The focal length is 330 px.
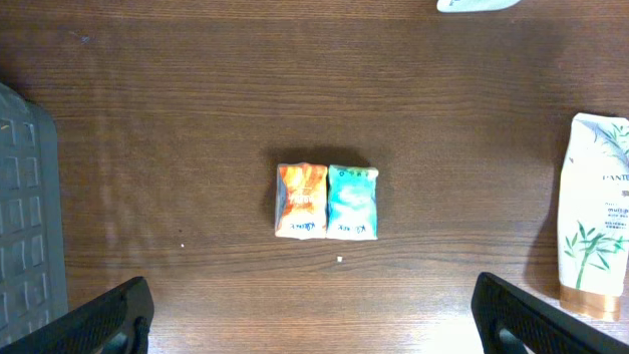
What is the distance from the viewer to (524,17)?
0.36m

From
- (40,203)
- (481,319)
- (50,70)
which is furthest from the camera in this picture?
(50,70)

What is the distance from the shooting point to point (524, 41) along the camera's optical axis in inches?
14.08

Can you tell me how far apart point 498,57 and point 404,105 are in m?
0.12

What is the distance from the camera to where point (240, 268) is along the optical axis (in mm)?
358

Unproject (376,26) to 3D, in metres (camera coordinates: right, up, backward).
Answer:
(0.067, 0.163, -0.351)

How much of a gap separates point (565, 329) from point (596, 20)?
0.45 m

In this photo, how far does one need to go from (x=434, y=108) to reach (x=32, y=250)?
1.379 ft

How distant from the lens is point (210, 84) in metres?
0.35

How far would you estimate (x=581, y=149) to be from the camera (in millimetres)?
357

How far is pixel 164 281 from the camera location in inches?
14.00

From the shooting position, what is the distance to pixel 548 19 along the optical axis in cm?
35.8

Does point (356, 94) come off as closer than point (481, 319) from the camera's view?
No

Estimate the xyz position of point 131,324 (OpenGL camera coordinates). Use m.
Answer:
(-0.048, -0.039, -0.085)

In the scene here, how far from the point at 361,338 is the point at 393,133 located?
233 millimetres

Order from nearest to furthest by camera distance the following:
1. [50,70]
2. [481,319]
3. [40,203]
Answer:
[481,319], [40,203], [50,70]

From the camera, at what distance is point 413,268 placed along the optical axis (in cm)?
36.5

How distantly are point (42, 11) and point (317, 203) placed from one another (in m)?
0.35

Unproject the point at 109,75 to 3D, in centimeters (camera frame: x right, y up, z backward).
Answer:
(-21.7, 10.7, -34.3)

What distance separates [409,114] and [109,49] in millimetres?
328

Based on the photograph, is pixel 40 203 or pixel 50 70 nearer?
pixel 40 203

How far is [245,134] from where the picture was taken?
35.1 cm

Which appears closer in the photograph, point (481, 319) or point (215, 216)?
point (481, 319)
